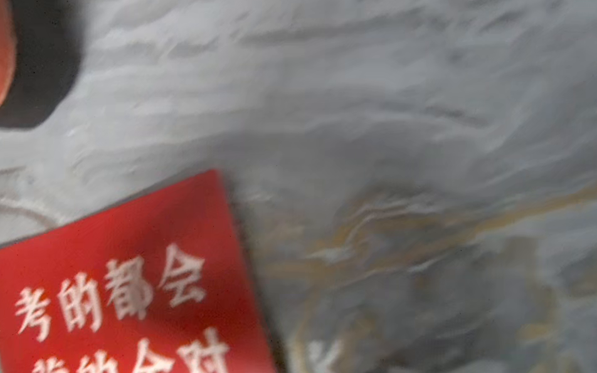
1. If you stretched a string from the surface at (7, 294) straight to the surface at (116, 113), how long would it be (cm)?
6.8
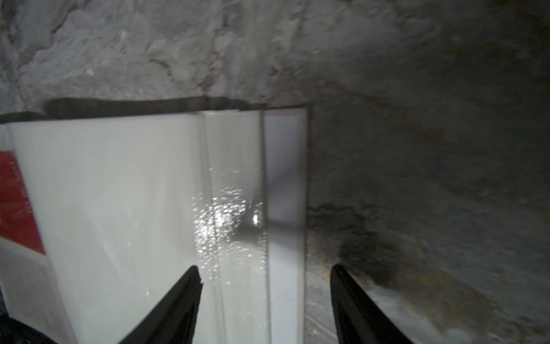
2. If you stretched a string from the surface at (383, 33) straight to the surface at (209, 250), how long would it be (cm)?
13.7
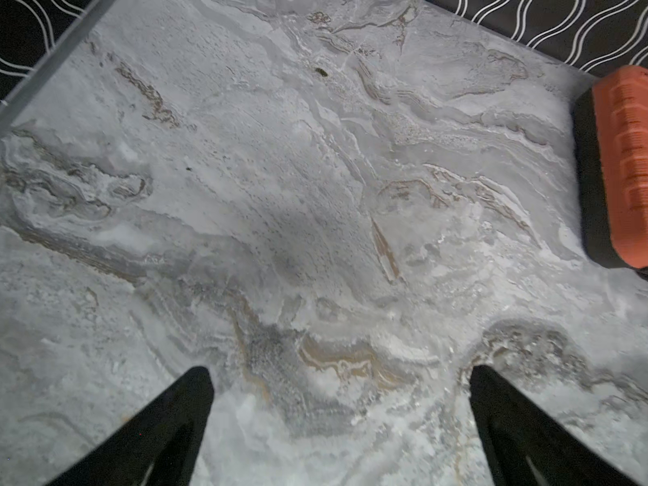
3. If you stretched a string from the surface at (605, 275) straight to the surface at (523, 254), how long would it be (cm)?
8.7
